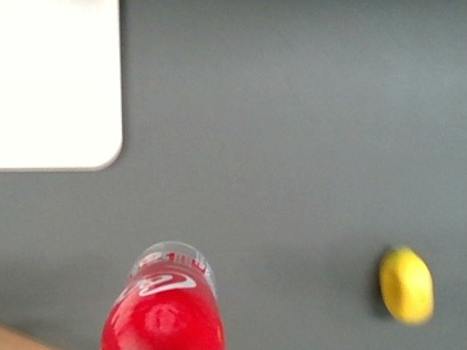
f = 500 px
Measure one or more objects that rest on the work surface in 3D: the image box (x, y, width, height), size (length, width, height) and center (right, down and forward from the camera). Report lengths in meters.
1. yellow lemon: [378, 247, 56, 77]; [0.081, 0.045, 0.051]; [0.196, 0.125, 0.589] m

